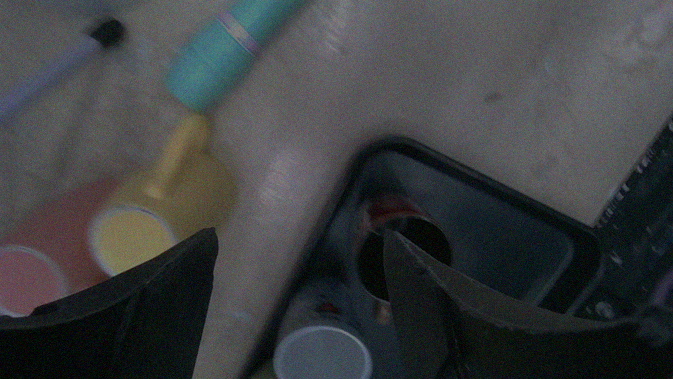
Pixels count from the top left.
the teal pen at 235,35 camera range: 9.7 inches
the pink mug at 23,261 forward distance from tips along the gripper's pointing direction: 1.2 inches
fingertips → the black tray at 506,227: 9.7 inches
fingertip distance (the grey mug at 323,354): 6.3 inches
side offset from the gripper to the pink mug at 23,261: left: 7.0 inches
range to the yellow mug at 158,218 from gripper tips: 4.4 inches
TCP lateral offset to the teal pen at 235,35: left: 1.9 inches
